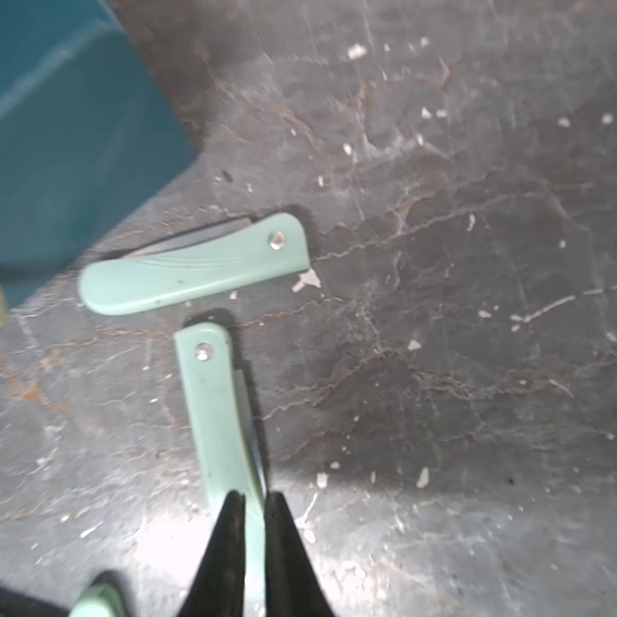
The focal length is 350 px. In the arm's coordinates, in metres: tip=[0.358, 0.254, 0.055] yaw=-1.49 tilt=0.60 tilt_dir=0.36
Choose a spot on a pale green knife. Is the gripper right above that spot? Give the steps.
Pale green knife: pixel (236, 253)
Where the gripper would land: (279, 459)
Offset right in the image ~ -0.015 m
Offset up in the image ~ 0.074 m
Image right, in the arm's axes = (cos(yaw), sin(yaw)) = (cos(-1.49), sin(-1.49)) = (0.081, -0.997)
Image up, in the arm's axes = (-sin(yaw), cos(yaw)) = (0.997, 0.081)
Move = offset right * image right + offset up * image up = -0.015 * (0.081, -0.997) + 0.074 * (0.997, 0.081) = (0.073, 0.021) m
Goal = tip + move = (0.358, 0.254) + (0.073, 0.021) = (0.431, 0.275) m
Distance to move = sqrt(0.073**2 + 0.021**2) = 0.076 m
Lined up (within 0.02 m)? 0.076 >= 0.02, so no
